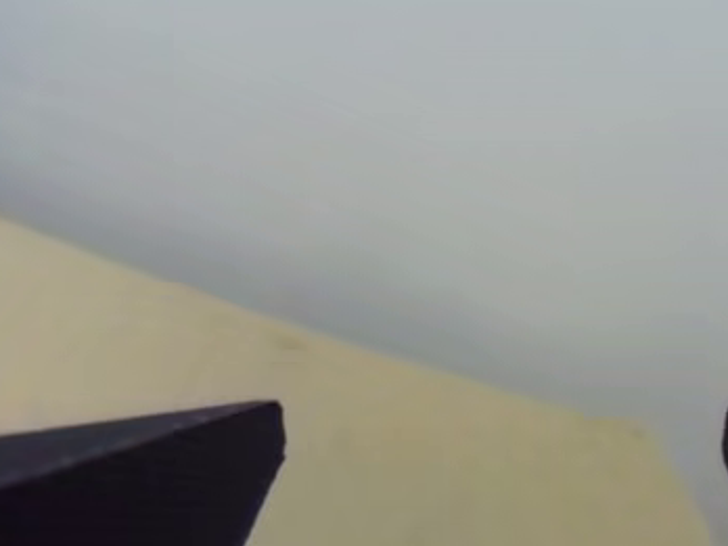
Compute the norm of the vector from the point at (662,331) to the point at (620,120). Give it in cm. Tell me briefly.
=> Somewhere around 20.7 cm.
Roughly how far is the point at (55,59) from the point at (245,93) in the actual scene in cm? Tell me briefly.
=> My estimate is 18.8 cm.
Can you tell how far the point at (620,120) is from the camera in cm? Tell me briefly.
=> Around 58.1 cm.
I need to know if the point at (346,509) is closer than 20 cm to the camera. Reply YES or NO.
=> NO.
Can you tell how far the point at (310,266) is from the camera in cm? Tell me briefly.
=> I'd estimate 63.3 cm.
